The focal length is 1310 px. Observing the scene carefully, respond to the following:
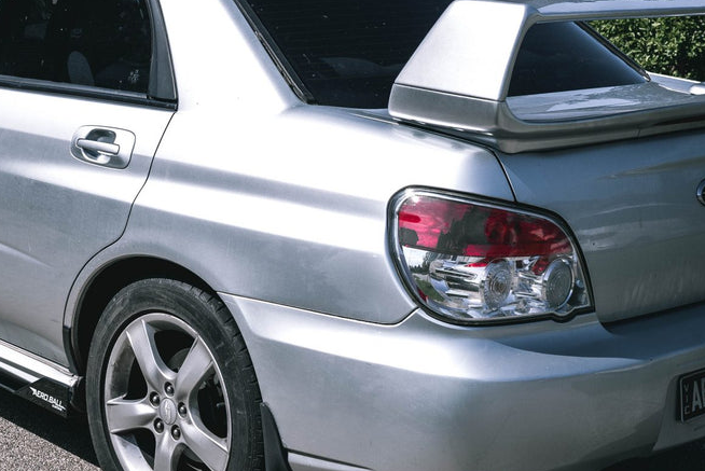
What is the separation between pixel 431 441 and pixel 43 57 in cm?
171

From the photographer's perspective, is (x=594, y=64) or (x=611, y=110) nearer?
(x=611, y=110)

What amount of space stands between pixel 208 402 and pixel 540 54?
4.20 ft

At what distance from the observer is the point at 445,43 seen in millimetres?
2851

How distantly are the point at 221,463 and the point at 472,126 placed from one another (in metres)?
1.03

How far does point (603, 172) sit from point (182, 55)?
1.09 meters

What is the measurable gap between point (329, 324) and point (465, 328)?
295 millimetres

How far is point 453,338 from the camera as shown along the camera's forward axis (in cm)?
276

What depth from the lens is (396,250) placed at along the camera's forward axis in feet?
9.13

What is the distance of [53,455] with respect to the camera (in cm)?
389

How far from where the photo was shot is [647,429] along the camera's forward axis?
2.95m

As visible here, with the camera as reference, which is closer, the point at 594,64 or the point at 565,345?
the point at 565,345

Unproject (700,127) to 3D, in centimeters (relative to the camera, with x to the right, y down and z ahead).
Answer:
(83, -26, 325)

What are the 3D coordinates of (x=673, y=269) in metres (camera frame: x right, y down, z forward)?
(0.72, 0.07, 3.09)

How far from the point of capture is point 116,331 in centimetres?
334

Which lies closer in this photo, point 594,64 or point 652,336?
point 652,336

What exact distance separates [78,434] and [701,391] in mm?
1922

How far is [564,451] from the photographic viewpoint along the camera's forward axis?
9.25 ft

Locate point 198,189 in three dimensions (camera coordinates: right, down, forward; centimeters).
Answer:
(-37, -11, 313)

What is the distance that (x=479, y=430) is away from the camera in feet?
8.96

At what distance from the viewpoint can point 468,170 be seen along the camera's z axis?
9.14ft
